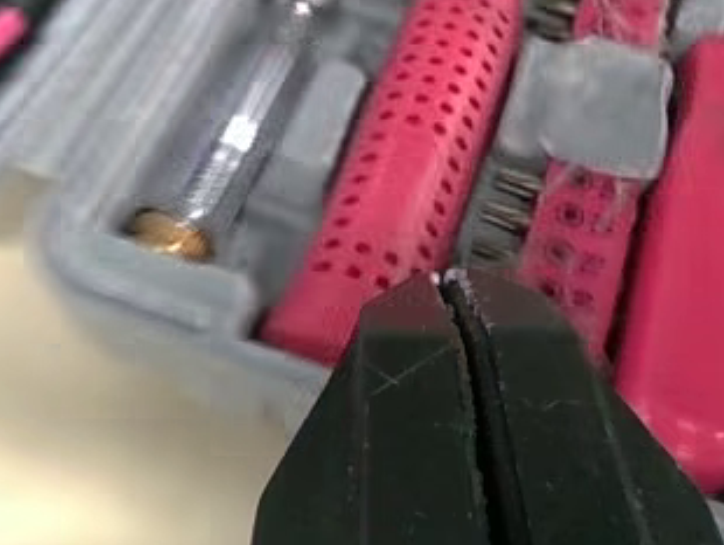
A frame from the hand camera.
Question: Say the depth of the point at (636, 176). No need to be exact. Use a full sentence.
Answer: The distance between the camera and the point at (636, 176) comes out to 157 mm.

Question: Now find how far the point at (690, 157) is from the point at (636, 176). No need to be exact. Answer in a sentence.
Answer: Measured in 3D, the distance from the point at (636, 176) to the point at (690, 157) is 11 mm.

Question: Is the point at (402, 302) nearer to the point the photo was taken from than the point at (414, 230)? Return a boolean.
Answer: True

Question: Could you tell me how far apart the point at (209, 202) and the point at (402, 302) really are? No need to be exact. Answer in a sentence.
Answer: The actual distance between the point at (209, 202) and the point at (402, 302) is close to 70 mm.

